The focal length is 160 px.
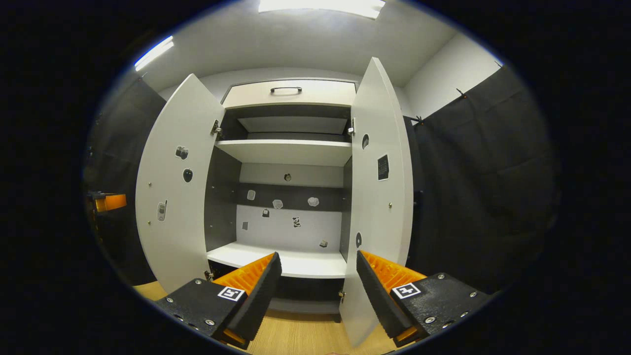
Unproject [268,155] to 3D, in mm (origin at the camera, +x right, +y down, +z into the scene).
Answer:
(-198, -120, 616)

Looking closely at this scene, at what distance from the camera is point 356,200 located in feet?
1.33

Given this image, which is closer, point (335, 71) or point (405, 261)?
point (405, 261)

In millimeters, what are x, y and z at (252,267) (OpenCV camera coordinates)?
(-54, 83, 106)

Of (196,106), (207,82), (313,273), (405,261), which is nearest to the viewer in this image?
(405,261)

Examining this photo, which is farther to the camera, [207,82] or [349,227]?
[207,82]

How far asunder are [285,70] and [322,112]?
6.669 ft

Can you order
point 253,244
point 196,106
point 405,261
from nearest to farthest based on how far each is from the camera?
1. point 405,261
2. point 196,106
3. point 253,244

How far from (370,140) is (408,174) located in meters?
0.16

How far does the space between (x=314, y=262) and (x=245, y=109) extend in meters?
0.73

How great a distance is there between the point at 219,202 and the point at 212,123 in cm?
35.9

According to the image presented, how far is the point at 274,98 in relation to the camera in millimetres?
491

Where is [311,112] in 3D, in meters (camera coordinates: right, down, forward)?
(-0.019, -0.295, 0.546)

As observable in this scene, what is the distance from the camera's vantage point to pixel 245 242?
0.69m

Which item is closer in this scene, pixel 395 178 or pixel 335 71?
pixel 395 178

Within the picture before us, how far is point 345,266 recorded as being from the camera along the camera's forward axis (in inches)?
20.57

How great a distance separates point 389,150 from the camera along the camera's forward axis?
22.8cm

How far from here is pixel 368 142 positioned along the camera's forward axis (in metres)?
0.33

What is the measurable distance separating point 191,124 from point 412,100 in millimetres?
2443

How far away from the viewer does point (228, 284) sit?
75mm

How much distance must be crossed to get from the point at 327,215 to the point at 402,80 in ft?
8.37

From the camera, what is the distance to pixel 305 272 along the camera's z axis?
1.464ft

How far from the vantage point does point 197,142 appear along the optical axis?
1.254 feet
